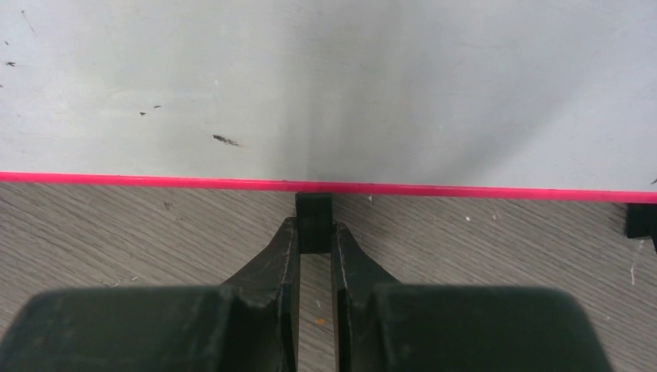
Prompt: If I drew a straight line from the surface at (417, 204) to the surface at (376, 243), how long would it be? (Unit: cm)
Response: 2.6

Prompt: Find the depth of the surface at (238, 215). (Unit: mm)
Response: 157

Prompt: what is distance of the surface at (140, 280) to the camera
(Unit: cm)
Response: 16.3

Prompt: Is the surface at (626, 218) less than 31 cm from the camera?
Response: yes

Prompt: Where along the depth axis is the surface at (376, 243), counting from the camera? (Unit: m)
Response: 0.155

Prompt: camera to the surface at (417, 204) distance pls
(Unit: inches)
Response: 6.0

